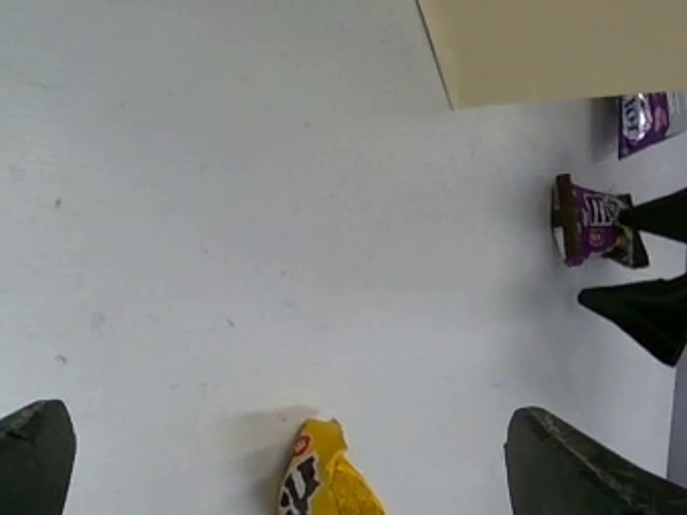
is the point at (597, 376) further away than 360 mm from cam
yes
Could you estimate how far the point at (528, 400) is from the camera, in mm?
Roughly 551 mm.
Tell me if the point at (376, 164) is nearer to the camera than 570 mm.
yes
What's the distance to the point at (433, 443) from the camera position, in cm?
46.4 cm or so.
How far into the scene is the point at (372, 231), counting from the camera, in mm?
The point at (372, 231) sits about 413 mm away.
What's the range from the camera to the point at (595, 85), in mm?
412 mm, roughly.
